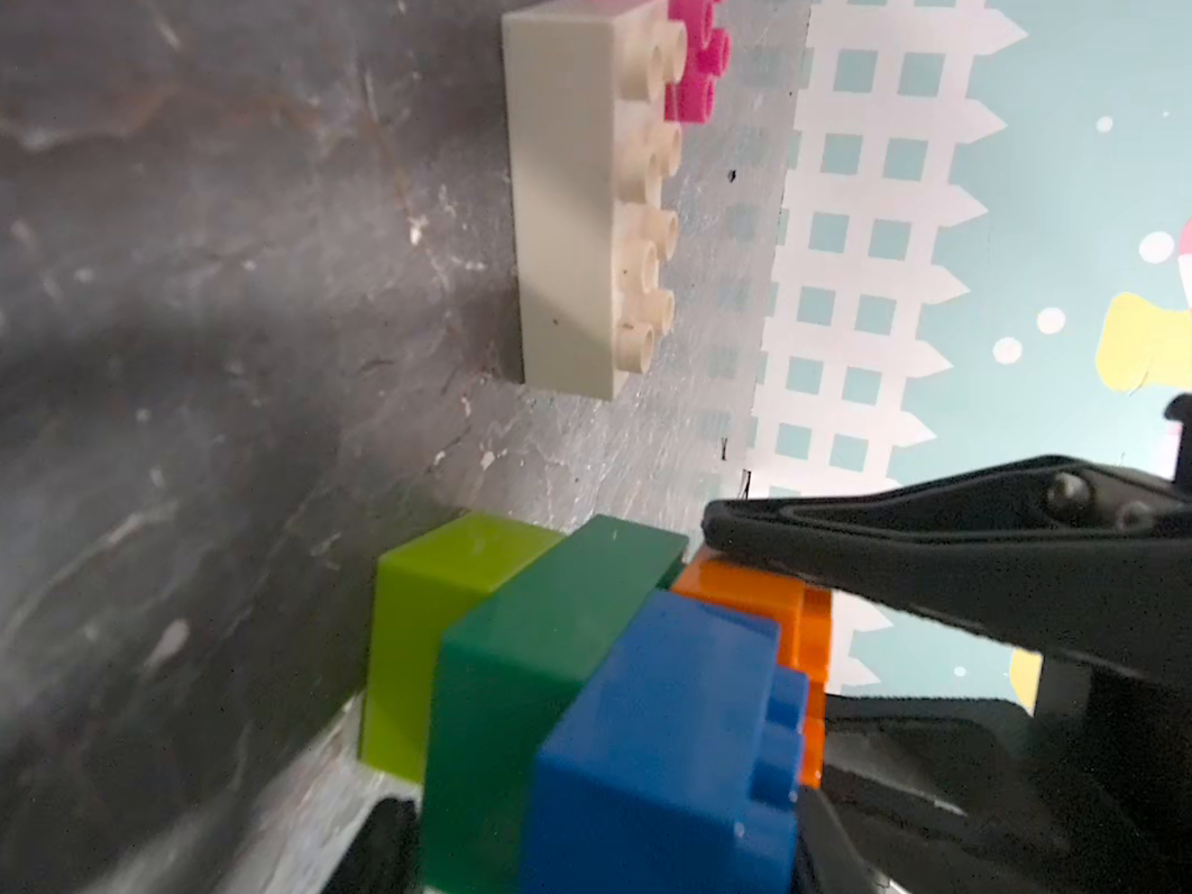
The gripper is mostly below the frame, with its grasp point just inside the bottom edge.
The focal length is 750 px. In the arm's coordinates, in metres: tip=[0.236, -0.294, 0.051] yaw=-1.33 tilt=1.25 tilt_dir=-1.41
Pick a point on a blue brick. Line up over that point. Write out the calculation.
Blue brick: at (667, 764)
Spot straight below the gripper: (507, 819)
Offset right in the image ≈ 0.000 m
Offset up in the image ≈ 0.020 m
Image right, in the arm's axes = (cos(yaw), sin(yaw)) = (cos(-1.33), sin(-1.33)) = (0.238, -0.971)
Image up, in the arm's axes = (-sin(yaw), cos(yaw)) = (0.971, 0.238)
Move = offset right × image right + offset up × image up = 0.000 × (0.238, -0.971) + 0.020 × (0.971, 0.238) = (0.019, 0.005) m
Target = tip + move = (0.236, -0.294) + (0.019, 0.005) = (0.255, -0.289) m
Distance to move = √(0.019² + 0.005²) = 0.01965 m
Lined up before the move (within 0.02 m)? 0.01965 < 0.02, so yes
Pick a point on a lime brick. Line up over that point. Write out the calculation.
Lime brick: at (442, 572)
Spot straight below the gripper: (507, 819)
Offset right in the image ≈ 0.021 m (measured in the arm's xy plane; from this camera angle, the point appears left of the landing spot)
Offset up in the image ≈ 0.017 m
Image right, in the arm's axes = (cos(yaw), sin(yaw)) = (cos(-1.33), sin(-1.33)) = (0.238, -0.971)
Image up, in the arm's axes = (-sin(yaw), cos(yaw)) = (0.971, 0.238)
Move = offset right × image right + offset up × image up = 0.021 × (0.238, -0.971) + 0.017 × (0.971, 0.238) = (0.022, -0.016) m
Target = tip + move = (0.236, -0.294) + (0.022, -0.016) = (0.258, -0.310) m
Distance to move = √(0.022² + (-0.016)²) = 0.027 m
Lined up before the move (within 0.02 m)? 0.027 ≥ 0.02, so no
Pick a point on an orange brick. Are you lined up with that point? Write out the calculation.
Orange brick: at (771, 595)
Spot straight below the gripper: (507, 819)
Offset right in the image ≈ 0.053 m
Offset up in the image ≈ -0.003 m
Image right, in the arm's axes = (cos(yaw), sin(yaw)) = (cos(-1.33), sin(-1.33)) = (0.238, -0.971)
Image up, in the arm's axes = (-sin(yaw), cos(yaw)) = (0.971, 0.238)
Move = offset right × image right + offset up × image up = 0.053 × (0.238, -0.971) + (-0.003) × (0.971, 0.238) = (0.010, -0.052) m
Target = tip + move = (0.236, -0.294) + (0.010, -0.052) = (0.246, -0.346) m
Distance to move = √(0.010² + (-0.052)²) = 0.053 m
Lined up (within 0.02 m)? 0.053 ≥ 0.02, so no
